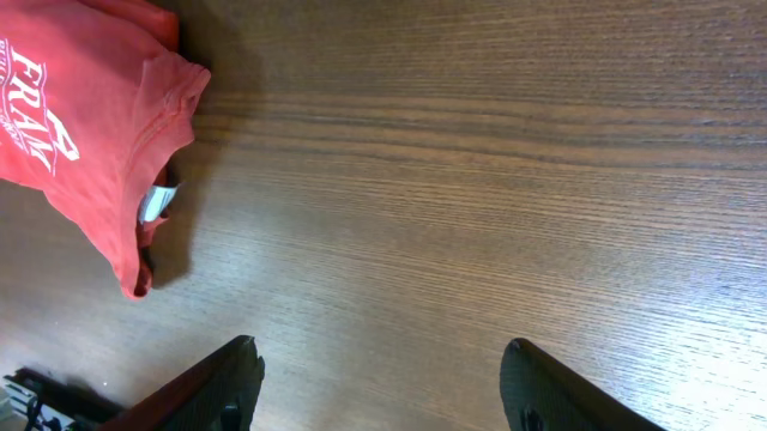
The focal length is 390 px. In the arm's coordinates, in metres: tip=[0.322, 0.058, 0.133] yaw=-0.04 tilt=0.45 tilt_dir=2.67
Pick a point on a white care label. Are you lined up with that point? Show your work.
White care label: pixel (158, 198)
Going straight down, the gripper lands at: (482, 220)
Error right in the image ~ -0.244 m
Error up in the image ~ -0.004 m
Image right, in the arm's axes = (cos(yaw), sin(yaw)) = (cos(-0.04), sin(-0.04)) = (0.999, -0.040)
Image up, in the arm's axes = (-sin(yaw), cos(yaw)) = (0.040, 0.999)
Move = error right * image right + error up * image up = -0.244 * (0.999, -0.040) + (-0.004) * (0.040, 0.999) = (-0.244, 0.006) m
Goal = tip + move = (0.322, 0.058) + (-0.244, 0.006) = (0.078, 0.064) m
Distance to move = sqrt((-0.244)**2 + 0.006**2) = 0.244 m
Lined up (within 0.02 m)? 0.244 >= 0.02, so no
